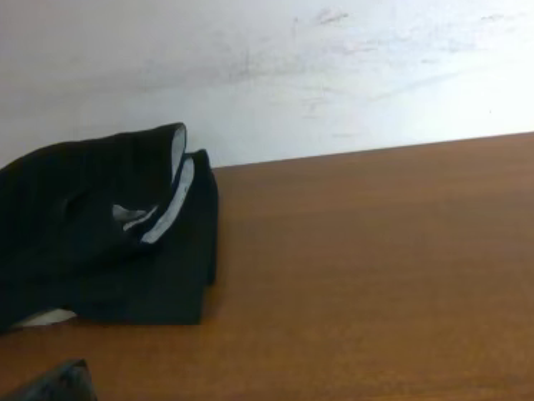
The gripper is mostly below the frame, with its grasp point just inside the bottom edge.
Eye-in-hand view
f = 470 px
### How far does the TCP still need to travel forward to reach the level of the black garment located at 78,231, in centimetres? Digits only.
28.2

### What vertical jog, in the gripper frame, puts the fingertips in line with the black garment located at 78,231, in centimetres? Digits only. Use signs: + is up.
-11.4

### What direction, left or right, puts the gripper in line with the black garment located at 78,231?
left

